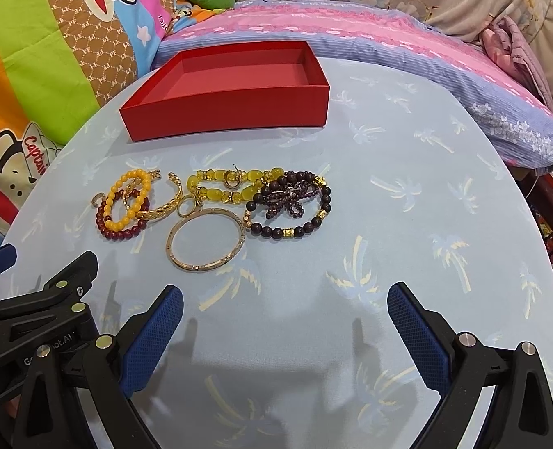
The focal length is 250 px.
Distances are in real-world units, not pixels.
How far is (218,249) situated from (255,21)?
71.2 centimetres

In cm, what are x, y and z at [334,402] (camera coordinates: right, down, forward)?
(3.3, 10.4, 11.9)

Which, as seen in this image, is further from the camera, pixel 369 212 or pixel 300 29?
pixel 300 29

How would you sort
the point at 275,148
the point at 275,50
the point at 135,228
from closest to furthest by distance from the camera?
the point at 135,228 < the point at 275,148 < the point at 275,50

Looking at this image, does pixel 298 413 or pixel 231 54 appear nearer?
pixel 298 413

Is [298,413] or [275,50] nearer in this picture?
[298,413]

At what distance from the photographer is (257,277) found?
17.1 centimetres

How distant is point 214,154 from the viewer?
24.9cm

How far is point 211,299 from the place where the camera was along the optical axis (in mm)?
162

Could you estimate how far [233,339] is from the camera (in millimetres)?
146

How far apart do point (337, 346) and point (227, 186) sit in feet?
0.512

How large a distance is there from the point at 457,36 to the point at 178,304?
4.805 feet

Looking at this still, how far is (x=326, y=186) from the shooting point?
206 millimetres

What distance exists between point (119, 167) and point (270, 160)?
0.578 feet

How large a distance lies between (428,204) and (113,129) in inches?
16.28

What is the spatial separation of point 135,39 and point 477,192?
2.238ft

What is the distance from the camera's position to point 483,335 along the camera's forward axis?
0.128 meters

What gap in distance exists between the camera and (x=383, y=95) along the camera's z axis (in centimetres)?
32.8

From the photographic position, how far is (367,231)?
189 millimetres

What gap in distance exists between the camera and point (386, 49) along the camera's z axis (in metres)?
0.429

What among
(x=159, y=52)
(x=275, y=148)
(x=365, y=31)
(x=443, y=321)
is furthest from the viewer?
(x=365, y=31)

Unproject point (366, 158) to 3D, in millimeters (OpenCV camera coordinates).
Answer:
(90, -66, 238)

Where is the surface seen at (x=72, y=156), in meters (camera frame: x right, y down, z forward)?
(-0.302, -0.098, 0.276)
